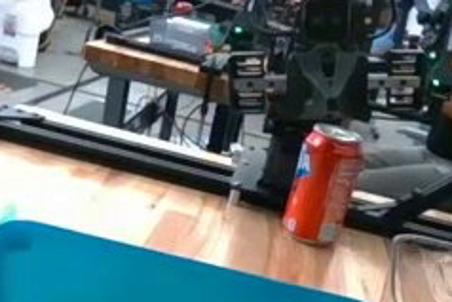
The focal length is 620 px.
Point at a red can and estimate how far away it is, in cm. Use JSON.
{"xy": [329, 158], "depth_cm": 63.7}
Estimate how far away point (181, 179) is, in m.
0.756
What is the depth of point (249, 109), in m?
0.597
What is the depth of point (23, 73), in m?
4.798
